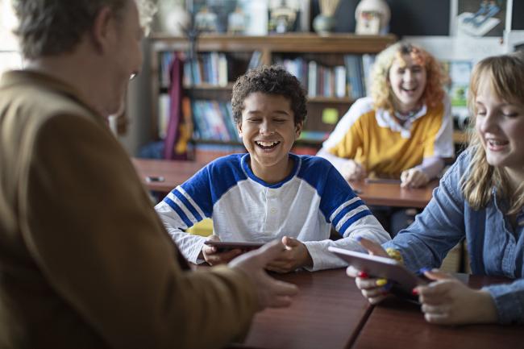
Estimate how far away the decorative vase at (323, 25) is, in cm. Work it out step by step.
Edge pixels: (312, 24), (335, 24)
Physical size ≈ 18.3 cm
Size in pixels = 335 - 312 = 23 px
Focal length ≈ 620 px
Depth = focal length * physical size / size in pixels = 620 * 18.3 / 23 = 493.3 cm
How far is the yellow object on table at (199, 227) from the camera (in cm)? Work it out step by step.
Edge pixels: (188, 232), (212, 220)
Physical size ≈ 11.3 cm
Size in pixels = sqrt((212 - 188)^2 + (232 - 220)^2) = 27 px
Depth = focal length * physical size / size in pixels = 620 * 11.3 / 27 = 259.5 cm
